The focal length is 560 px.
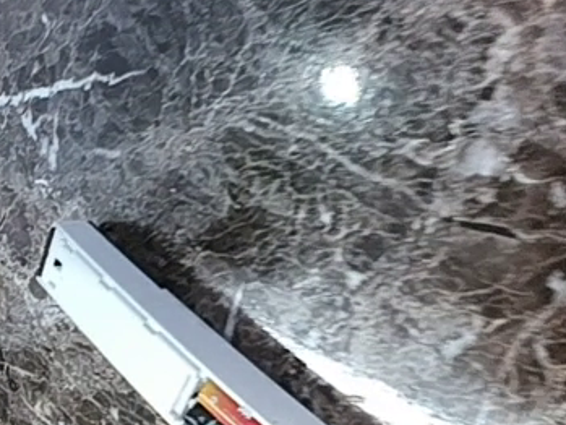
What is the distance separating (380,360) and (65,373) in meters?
0.158

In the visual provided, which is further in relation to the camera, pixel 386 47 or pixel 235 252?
pixel 235 252

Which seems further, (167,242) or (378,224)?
(167,242)

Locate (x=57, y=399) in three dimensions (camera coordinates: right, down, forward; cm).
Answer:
(-10.9, 9.4, 24.8)

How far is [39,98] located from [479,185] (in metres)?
0.213

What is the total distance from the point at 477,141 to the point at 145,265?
0.438ft

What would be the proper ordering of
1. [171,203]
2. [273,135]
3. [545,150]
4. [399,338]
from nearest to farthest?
[545,150], [399,338], [273,135], [171,203]

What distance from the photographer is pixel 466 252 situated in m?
0.149

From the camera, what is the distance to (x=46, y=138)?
0.252m

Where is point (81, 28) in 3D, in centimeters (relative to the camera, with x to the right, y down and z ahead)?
(-9.3, -8.6, 23.8)

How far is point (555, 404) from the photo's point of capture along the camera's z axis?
0.438ft

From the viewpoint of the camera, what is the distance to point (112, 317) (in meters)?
0.191

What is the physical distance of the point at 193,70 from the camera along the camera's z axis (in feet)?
0.659

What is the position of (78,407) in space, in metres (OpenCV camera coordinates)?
(-0.094, 0.093, 0.238)

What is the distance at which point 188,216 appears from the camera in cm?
20.2

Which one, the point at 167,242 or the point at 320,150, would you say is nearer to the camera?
the point at 320,150

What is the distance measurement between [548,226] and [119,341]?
5.73 inches

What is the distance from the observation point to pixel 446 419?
15.0 cm

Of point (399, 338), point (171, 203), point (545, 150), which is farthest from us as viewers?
point (171, 203)

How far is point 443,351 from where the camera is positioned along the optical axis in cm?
15.1

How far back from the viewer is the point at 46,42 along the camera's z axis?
0.836 ft

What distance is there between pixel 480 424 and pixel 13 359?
0.238 metres
